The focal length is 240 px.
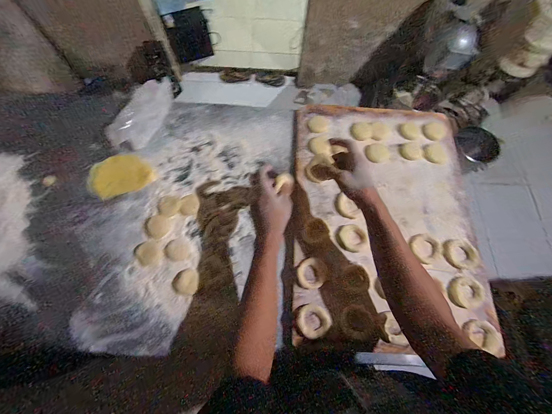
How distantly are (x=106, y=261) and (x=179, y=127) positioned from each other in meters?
0.386

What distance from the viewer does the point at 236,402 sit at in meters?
0.419

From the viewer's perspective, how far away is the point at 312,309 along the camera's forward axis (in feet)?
1.627

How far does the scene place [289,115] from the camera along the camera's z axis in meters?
0.672

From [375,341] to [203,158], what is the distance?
1.908 ft

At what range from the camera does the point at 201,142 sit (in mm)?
649

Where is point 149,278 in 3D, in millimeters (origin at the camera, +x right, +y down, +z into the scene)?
(-282, 160, 527)

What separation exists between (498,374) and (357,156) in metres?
0.485

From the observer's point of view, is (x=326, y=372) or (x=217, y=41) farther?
(x=217, y=41)

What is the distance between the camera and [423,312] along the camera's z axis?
0.378m

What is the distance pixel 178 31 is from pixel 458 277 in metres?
2.240

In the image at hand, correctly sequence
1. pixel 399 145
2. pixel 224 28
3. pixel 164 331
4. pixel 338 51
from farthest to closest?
pixel 224 28 → pixel 338 51 → pixel 399 145 → pixel 164 331

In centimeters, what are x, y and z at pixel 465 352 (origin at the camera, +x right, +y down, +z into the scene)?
(27.0, 20.7, 33.7)

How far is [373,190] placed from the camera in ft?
1.362

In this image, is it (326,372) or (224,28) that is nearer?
(326,372)

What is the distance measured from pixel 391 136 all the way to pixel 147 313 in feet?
2.416

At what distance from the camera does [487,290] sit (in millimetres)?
520

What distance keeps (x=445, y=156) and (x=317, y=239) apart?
1.365 feet

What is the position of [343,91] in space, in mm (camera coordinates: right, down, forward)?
(496, -848, 1737)

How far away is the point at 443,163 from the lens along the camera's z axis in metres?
0.621

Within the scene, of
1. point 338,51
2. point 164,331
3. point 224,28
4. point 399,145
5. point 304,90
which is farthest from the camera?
point 224,28

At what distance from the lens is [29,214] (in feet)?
1.838

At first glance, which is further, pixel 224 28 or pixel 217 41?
pixel 224 28
